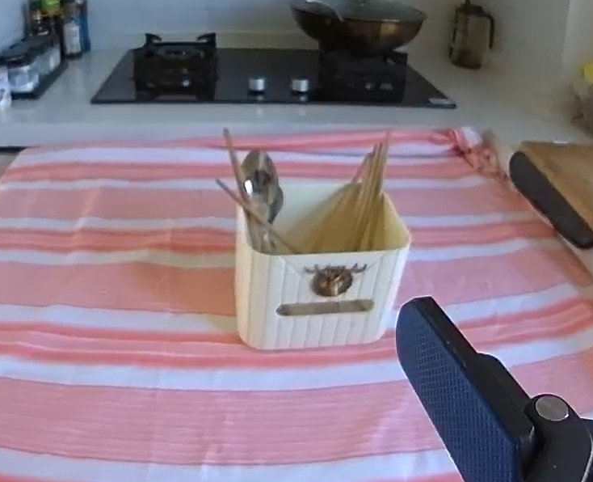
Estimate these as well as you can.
[request] How far is pixel (x=143, y=346) away from pixel (x=563, y=182) (mm)?
[reply] Roughly 650mm
[request] Determine whether pixel (x=485, y=320) is positioned at a distance of less than 1200mm from the camera.
[reply] Yes
[request] How much farther than pixel (x=464, y=399) is pixel (x=563, y=182) from the camera (mm)?
[reply] Roughly 622mm
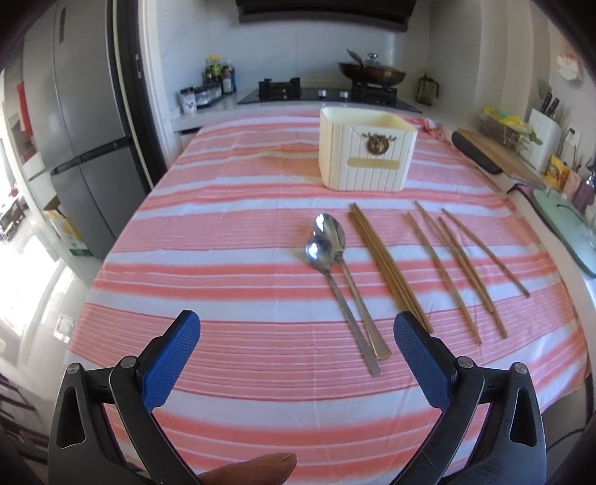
[request] How far is pixel (x=300, y=167) away from pixel (x=367, y=145) (mm)?
[reply] Roughly 166mm
[request] Determine whether pixel (x=199, y=89) is positioned at a distance of less than 420mm from the camera.
[reply] No
[request] How much farther than pixel (x=300, y=167) is pixel (x=448, y=93) from the camera (mm)?
[reply] Roughly 332mm
